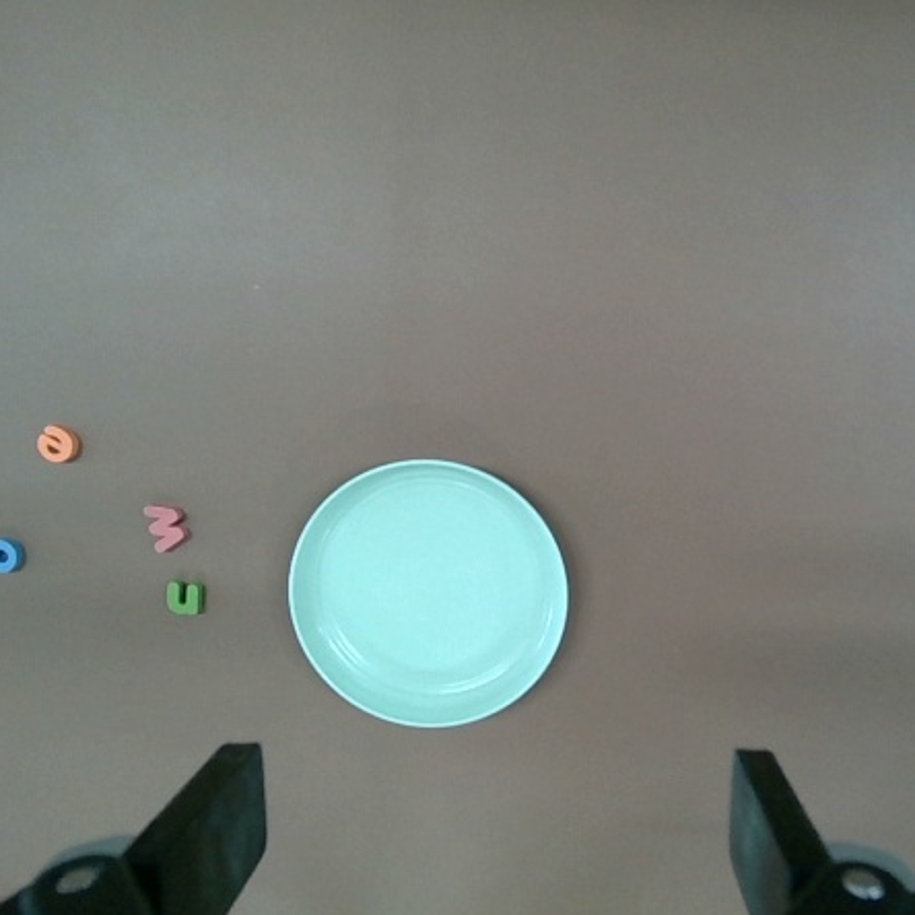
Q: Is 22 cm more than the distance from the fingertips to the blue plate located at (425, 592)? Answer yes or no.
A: No.
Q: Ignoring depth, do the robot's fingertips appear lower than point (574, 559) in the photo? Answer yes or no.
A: Yes.
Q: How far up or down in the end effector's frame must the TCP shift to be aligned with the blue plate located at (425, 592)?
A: Down by 7.4 cm.
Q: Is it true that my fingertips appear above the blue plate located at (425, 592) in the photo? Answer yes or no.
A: No.
